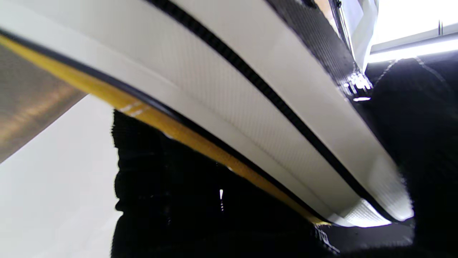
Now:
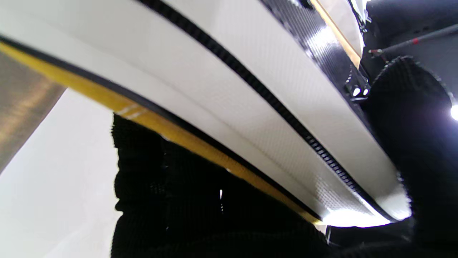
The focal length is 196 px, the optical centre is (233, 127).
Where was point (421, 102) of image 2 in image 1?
on the gripper
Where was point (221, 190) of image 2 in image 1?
moved
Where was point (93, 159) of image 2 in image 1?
[82, 177]
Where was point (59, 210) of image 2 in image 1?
[32, 226]
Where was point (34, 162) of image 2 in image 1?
[20, 172]
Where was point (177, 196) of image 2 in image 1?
on the gripper
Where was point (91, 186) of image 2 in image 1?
[72, 205]
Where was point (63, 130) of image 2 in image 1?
[60, 143]
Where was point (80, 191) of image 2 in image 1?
[59, 208]
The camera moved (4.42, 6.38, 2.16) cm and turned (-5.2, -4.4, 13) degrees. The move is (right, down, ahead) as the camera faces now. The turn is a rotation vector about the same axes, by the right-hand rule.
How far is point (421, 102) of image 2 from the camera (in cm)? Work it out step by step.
Match in image 1: it moves with the camera, so can't triangulate
Depth ≈ 6.1 cm
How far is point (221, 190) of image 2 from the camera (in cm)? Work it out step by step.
Match in image 1: it moved, so can't triangulate
Depth ≈ 8.0 cm
